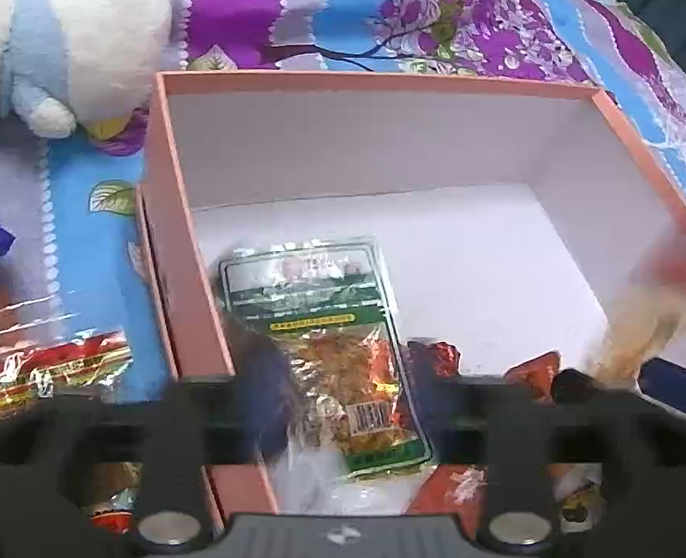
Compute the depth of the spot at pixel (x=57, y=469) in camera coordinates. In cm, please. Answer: 7.1
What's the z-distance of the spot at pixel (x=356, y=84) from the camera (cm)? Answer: 32.9
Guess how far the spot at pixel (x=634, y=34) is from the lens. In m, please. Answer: 0.812
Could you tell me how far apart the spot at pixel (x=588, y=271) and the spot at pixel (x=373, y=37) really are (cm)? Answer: 28.8
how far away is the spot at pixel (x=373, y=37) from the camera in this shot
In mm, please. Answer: 525
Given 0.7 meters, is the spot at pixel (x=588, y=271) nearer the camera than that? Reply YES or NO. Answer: YES
